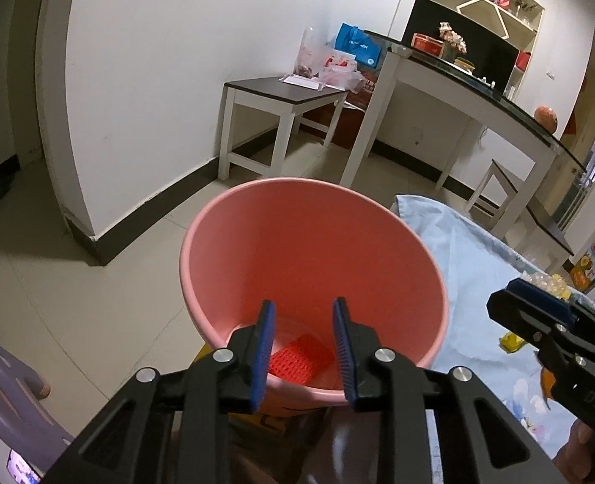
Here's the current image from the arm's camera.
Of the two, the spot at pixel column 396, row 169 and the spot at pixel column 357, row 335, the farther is the spot at pixel column 396, row 169.
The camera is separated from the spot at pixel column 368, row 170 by 1.59 m.
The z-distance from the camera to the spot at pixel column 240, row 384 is 0.07 m.
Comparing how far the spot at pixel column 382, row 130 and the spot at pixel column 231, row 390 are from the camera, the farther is the spot at pixel column 382, row 130.
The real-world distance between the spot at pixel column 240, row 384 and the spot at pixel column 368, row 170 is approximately 1.67 m.
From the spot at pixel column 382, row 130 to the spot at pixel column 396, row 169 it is 0.32 m.
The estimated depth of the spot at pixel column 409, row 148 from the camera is 1.76 m.
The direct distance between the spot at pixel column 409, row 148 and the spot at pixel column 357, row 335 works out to 2.00 m.
